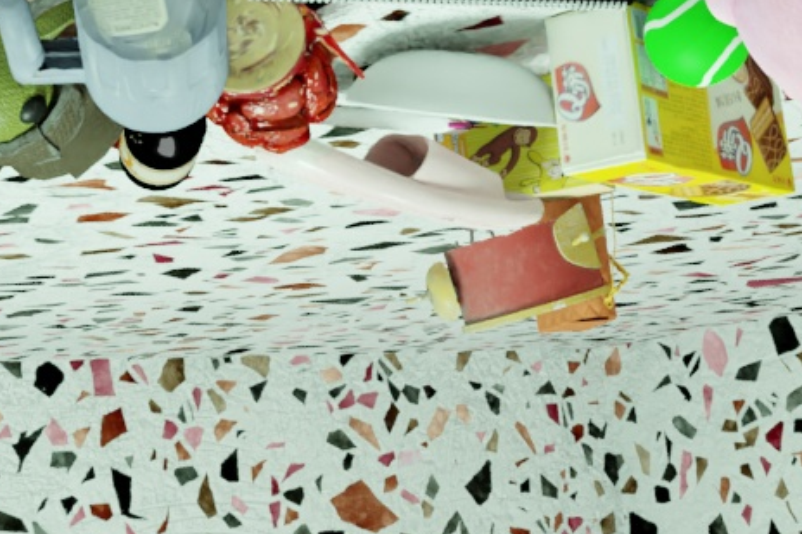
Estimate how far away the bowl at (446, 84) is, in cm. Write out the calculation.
Opposite edges: (339, 97), (551, 94)
True size ≈ 14.3 cm
Apparent size = √((551 - 339)² + (97 - 94)²) = 212 px
Focal length ≈ 1590 px
Depth = focal length × true size / apparent size = 1590 × 14.3 / 212 = 107.2 cm
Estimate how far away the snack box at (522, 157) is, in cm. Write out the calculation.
Opposite edges: (438, 139), (608, 187)
True size ≈ 13.5 cm
Apparent size = √((608 - 438)² + (187 - 139)²) = 177 px
Depth = focal length × true size / apparent size = 1590 × 13.5 / 177 = 121.3 cm
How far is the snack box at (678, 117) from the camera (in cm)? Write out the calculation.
Opposite edges: (553, 100), (780, 100)
True size ≈ 15.7 cm
Apparent size = 780 - 553 = 227 px
Depth = focal length × true size / apparent size = 1590 × 15.7 / 227 = 110.0 cm
